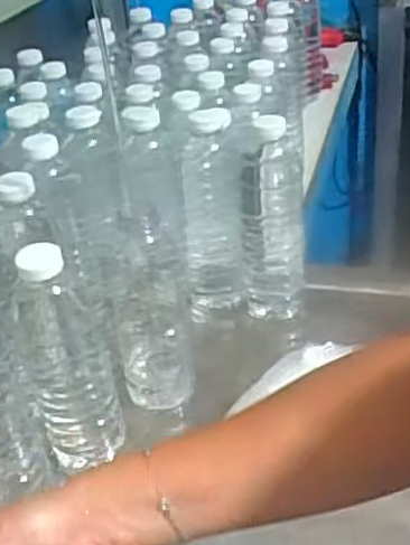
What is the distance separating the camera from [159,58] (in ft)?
3.154

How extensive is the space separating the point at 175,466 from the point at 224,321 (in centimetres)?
35.6

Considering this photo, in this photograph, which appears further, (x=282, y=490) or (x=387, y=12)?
(x=387, y=12)

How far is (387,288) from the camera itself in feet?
2.512

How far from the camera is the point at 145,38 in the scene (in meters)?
1.005

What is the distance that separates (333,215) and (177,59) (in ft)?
2.826

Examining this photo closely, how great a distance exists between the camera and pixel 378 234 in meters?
2.064

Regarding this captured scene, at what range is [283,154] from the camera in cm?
68.8

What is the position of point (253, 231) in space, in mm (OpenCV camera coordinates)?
(49, -41, 735)

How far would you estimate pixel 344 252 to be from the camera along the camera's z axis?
1.924 m

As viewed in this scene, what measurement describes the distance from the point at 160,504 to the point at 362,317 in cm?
40.7

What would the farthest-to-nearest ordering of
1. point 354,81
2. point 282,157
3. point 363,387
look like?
point 354,81
point 282,157
point 363,387

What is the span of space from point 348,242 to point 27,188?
1.416 meters

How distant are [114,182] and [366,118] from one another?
3.379ft

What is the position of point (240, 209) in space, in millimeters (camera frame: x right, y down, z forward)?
(35, -62, 728)

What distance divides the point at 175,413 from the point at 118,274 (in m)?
0.169

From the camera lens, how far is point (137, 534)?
0.419 m

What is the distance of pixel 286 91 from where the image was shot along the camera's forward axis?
93.6 centimetres

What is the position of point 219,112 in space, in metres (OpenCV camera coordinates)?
(0.015, -0.169, 0.781)

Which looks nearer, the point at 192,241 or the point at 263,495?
the point at 263,495

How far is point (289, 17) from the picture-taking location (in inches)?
43.88

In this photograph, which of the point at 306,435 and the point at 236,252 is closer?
the point at 306,435

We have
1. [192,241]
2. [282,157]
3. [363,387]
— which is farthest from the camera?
[192,241]
